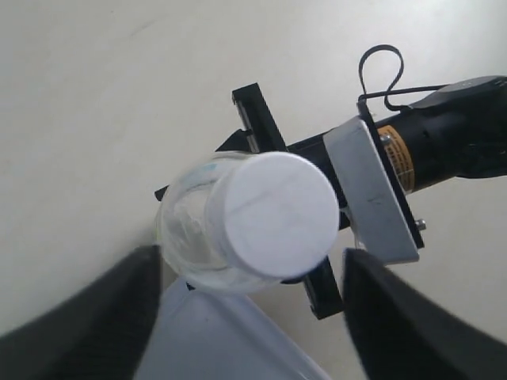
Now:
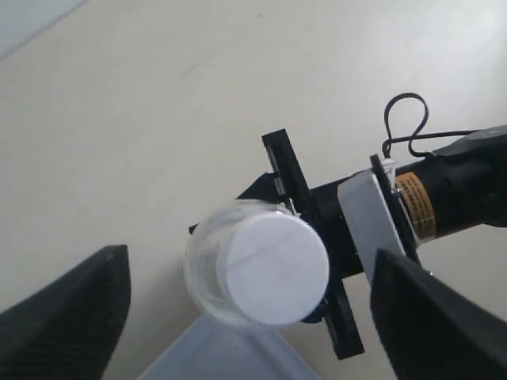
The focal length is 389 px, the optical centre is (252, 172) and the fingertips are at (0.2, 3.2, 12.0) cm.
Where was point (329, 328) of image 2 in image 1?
[308, 289]
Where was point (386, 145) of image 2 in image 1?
[362, 99]
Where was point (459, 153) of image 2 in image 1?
[436, 105]
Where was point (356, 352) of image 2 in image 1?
[336, 311]
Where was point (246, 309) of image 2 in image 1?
[251, 260]
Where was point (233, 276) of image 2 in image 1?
[233, 224]
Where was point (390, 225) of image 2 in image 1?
[381, 172]
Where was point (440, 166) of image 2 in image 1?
[417, 118]
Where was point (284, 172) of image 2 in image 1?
[258, 129]
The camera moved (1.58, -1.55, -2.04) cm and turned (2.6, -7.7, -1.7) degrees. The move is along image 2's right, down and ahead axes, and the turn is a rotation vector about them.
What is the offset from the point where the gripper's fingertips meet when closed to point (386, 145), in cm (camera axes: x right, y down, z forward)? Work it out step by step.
Match in image 1: (362, 99)
Lens distortion: small
Without the rotation = (362, 99) rotated by (-2.6, 7.7, 1.7) degrees = (422, 118)
Disparity in x = 422 − 386 = 36 px
Pixels from centre = 422 − 252 = 170 px
Depth = (focal length × move right − pixels from centre × move ahead) ÷ disparity = (389 × 1.58 − 170 × (-2.04)) ÷ 36 = (614.62 − (-346.8)) ÷ 36 = 961.42 ÷ 36 = 26.7 cm
Right of the camera = (x − centre x) × depth ÷ focal length = (386 − 252) × 26.7 ÷ 389 = 9.2 cm
Down from the camera = (y − centre y) × depth ÷ focal length = (145 − 172) × 26.7 ÷ 389 = -1.9 cm
Offset = (right, down, depth) − fingertips = (9.2, -1.9, 26.7) − (0.2, 3.2, 12.0) = (9.0, -5.1, 14.7) cm
Between the fingers? no
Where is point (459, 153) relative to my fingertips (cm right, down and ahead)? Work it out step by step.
Match in image 1: (436, 105)
Lens distortion: small
Without the rotation = (436, 105) rotated by (-2.6, 7.7, 1.7) degrees = (505, 125)
Disparity in x = 505 − 459 = 46 px
Pixels from centre = 505 − 252 = 253 px
Depth = (focal length × move right − pixels from centre × move ahead) ÷ disparity = (389 × 1.58 − 253 × (-2.04)) ÷ 46 = (614.62 − (-516.12)) ÷ 46 = 1130.74 ÷ 46 = 24.6 cm
Right of the camera = (x − centre x) × depth ÷ focal length = (459 − 252) × 24.6 ÷ 389 = 13.1 cm
Down from the camera = (y − centre y) × depth ÷ focal length = (153 − 172) × 24.6 ÷ 389 = -1.2 cm
Offset = (right, down, depth) − fingertips = (13.1, -1.2, 24.6) − (0.2, 3.2, 12.0) = (12.9, -4.4, 12.6) cm
Between the fingers? no
